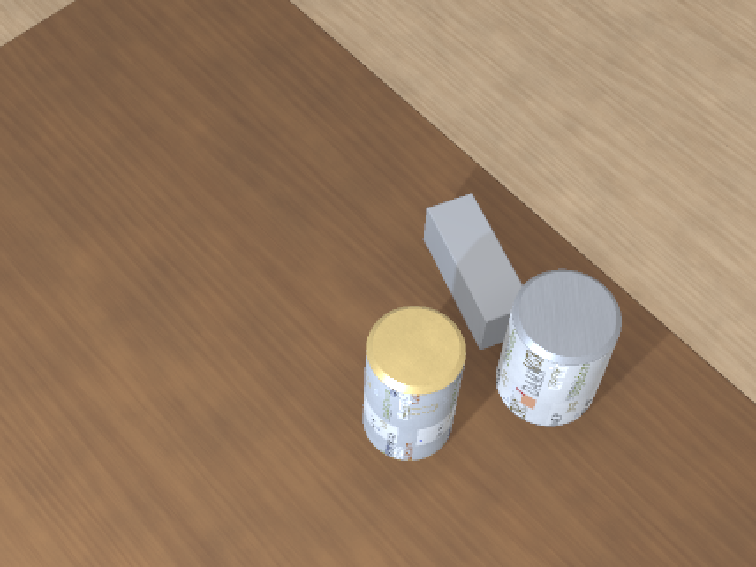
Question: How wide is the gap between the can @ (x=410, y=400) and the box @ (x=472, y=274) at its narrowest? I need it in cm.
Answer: 5 cm

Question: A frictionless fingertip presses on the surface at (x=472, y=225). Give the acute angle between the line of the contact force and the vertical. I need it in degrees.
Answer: 0 deg

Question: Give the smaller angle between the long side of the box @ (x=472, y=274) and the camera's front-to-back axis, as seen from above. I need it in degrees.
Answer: 26 deg

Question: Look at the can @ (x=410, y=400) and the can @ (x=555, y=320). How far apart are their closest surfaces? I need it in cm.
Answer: 4 cm

